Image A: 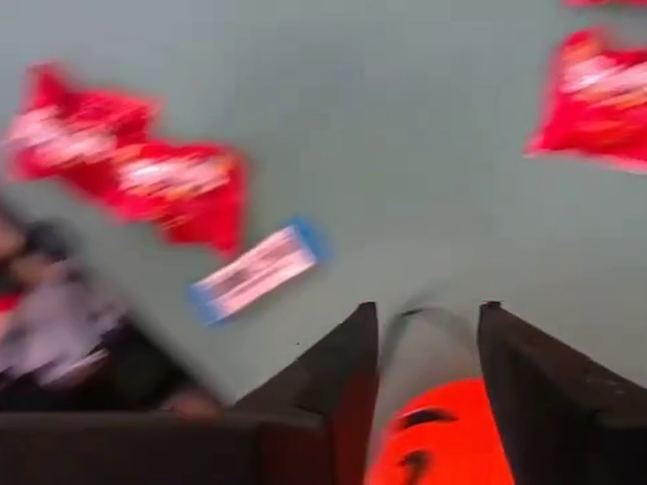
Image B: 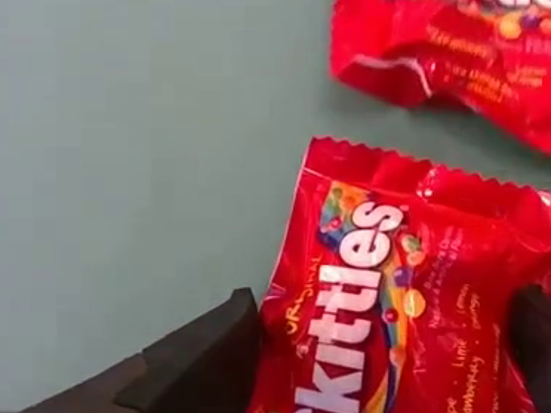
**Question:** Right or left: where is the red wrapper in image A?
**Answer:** Right.

